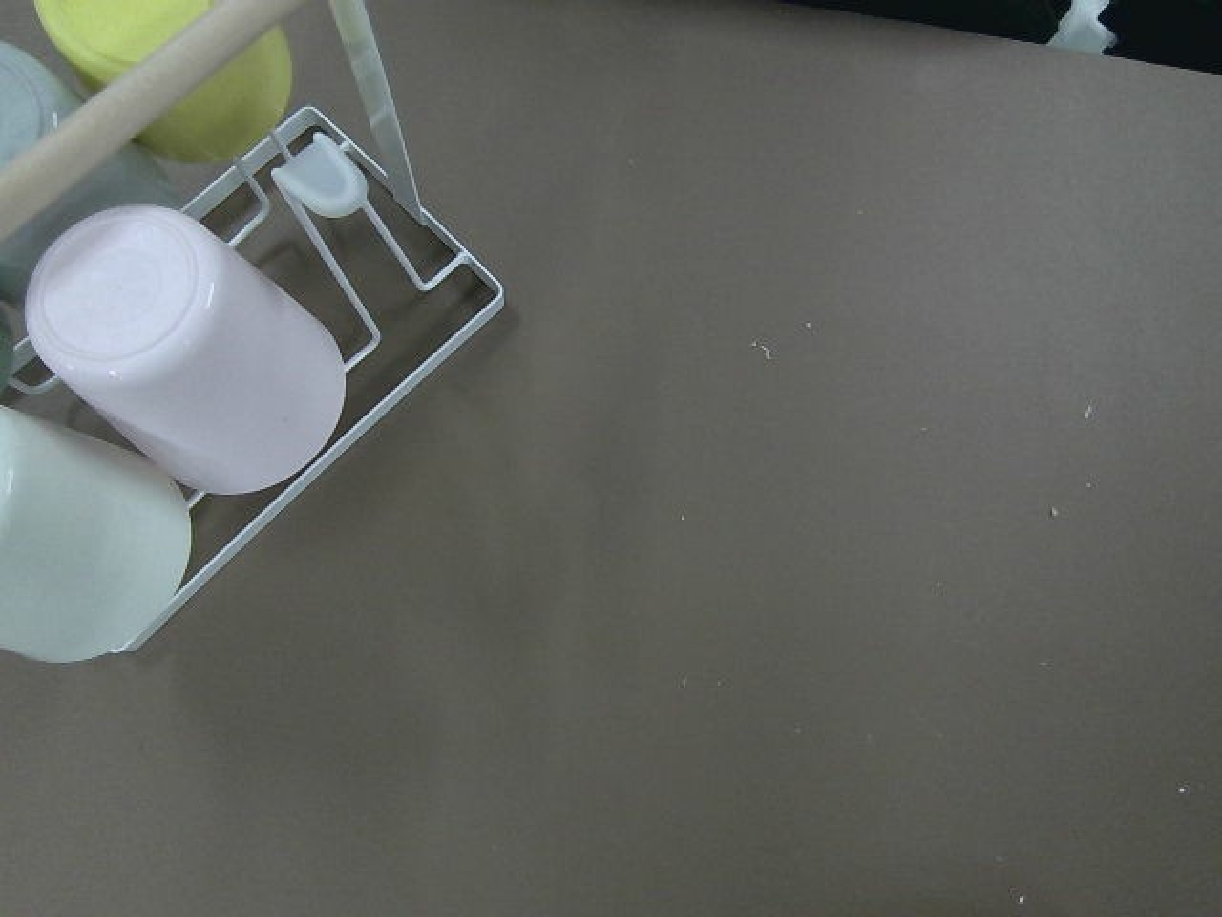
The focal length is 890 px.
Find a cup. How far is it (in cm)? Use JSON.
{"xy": [205, 363], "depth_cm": 25.3}
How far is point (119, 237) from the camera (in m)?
0.249
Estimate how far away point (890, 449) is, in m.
0.427
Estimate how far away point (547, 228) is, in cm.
43.0
